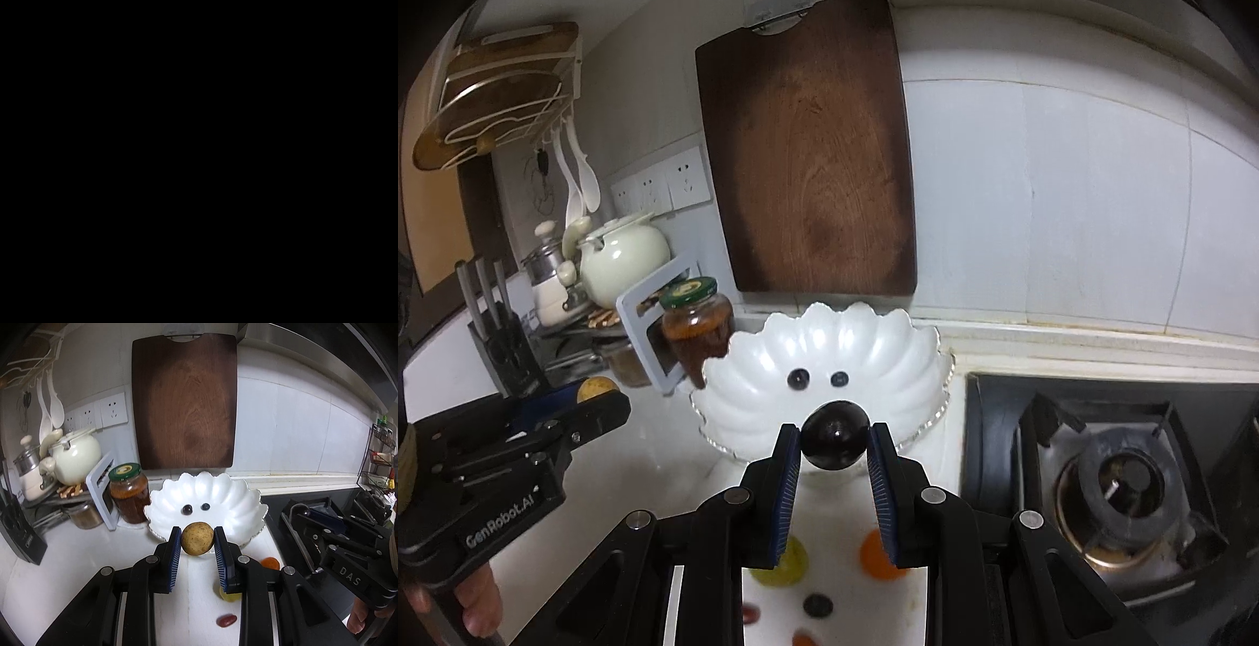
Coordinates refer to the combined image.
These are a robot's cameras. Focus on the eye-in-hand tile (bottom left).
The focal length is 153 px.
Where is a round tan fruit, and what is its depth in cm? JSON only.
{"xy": [197, 539], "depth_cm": 10.6}
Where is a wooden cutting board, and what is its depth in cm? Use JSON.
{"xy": [184, 402], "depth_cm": 33.1}
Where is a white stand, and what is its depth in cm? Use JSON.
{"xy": [99, 492], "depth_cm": 29.7}
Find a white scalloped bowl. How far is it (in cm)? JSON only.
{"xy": [238, 504], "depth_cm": 41.2}
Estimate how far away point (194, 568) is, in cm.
28.1
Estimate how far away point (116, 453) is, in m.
0.423
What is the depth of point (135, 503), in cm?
33.9
